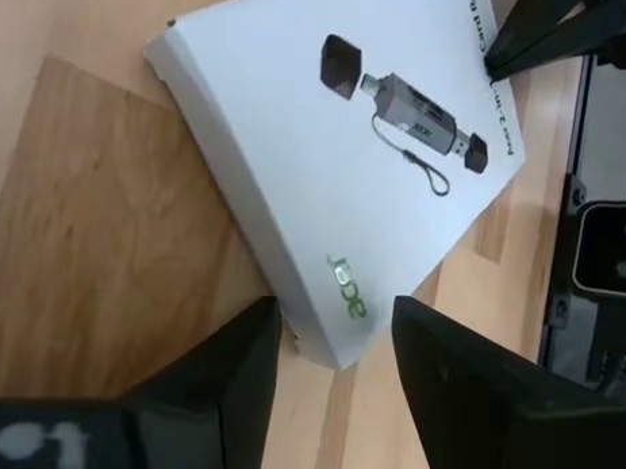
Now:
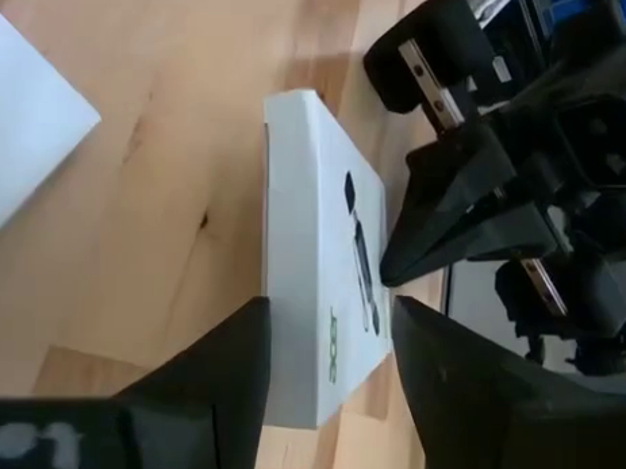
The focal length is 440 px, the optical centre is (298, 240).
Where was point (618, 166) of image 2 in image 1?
moved
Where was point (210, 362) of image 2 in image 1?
on the gripper
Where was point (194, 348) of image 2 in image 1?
on the gripper
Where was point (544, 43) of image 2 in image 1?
out of view
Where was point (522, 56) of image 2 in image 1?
out of view
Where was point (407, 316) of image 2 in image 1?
on the gripper
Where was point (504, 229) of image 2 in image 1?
out of view
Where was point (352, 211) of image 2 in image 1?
moved
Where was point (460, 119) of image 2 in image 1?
out of view
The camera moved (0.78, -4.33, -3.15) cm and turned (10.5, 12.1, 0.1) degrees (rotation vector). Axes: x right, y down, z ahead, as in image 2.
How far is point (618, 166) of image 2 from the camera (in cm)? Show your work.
In image 1: it moved, so can't triangulate
Estimated depth ≈ 16.6 cm
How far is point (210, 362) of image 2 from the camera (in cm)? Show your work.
In image 1: it moves with the camera, so can't triangulate
Estimated depth ≈ 7.1 cm
